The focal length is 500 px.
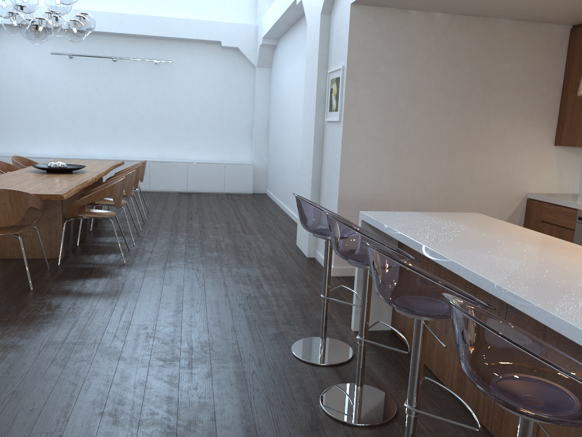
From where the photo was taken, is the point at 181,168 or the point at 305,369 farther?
the point at 181,168

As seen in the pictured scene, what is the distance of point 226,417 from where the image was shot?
246 centimetres

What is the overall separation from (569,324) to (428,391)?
4.62 feet

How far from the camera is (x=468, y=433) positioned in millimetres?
2429

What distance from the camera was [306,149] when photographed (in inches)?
224

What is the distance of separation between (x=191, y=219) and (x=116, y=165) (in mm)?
1333

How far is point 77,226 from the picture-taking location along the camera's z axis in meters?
6.55

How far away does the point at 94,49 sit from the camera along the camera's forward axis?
32.0 feet

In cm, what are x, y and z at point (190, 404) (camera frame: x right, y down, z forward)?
(-51, 94, 256)

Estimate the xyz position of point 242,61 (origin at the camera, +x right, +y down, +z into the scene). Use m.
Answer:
(-1.00, -3.21, 10.33)

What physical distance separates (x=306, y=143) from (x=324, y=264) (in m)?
2.80

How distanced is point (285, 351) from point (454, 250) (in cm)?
133

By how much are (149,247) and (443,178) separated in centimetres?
324

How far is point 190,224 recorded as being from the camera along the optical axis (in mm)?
7040

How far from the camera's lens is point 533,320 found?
213 cm

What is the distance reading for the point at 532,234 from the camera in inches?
116

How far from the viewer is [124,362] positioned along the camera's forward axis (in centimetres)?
297

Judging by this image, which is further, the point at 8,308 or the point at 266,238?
the point at 266,238

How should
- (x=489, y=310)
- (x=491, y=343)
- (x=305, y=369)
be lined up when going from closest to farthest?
(x=491, y=343) < (x=489, y=310) < (x=305, y=369)

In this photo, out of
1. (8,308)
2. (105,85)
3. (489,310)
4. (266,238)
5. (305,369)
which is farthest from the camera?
(105,85)

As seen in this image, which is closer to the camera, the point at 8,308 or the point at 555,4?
the point at 8,308

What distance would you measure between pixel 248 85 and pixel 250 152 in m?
1.38

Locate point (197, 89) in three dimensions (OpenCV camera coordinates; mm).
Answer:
(-1904, -2633, 10264)
